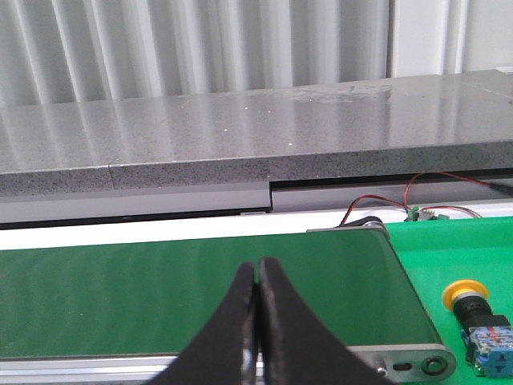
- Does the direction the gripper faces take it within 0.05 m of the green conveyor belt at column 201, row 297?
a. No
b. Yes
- a.
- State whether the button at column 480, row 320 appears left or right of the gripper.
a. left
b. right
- b.
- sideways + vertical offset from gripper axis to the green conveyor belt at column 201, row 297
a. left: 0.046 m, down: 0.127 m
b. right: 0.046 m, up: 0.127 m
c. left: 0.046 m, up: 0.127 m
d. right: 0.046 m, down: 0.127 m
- a.
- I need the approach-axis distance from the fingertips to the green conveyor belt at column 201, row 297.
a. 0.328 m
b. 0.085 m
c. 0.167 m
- c.
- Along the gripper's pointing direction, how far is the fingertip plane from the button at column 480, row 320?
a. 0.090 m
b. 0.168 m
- b.
